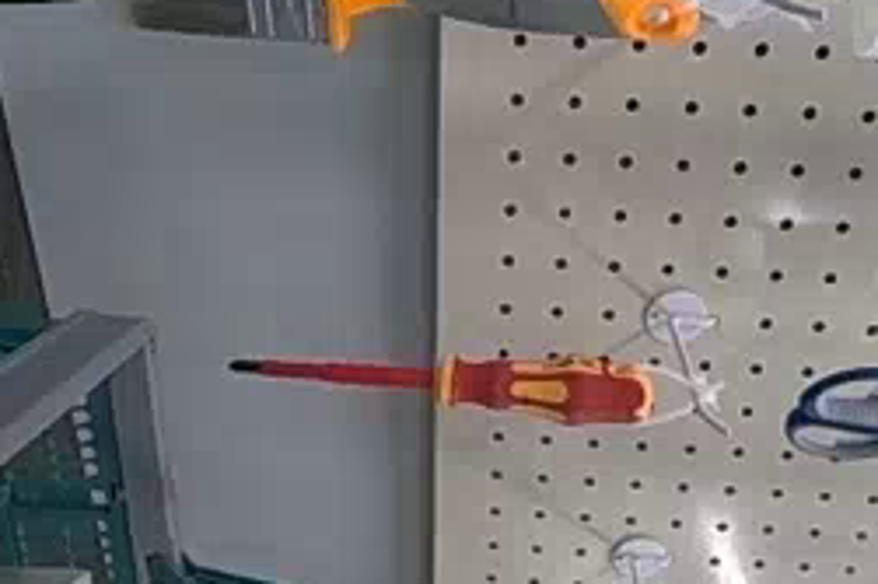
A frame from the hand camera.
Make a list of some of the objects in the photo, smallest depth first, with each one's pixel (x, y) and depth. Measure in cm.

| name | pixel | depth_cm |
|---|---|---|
| red screwdriver | [571, 389] | 35.1 |
| white pegboard hook | [680, 316] | 42.3 |

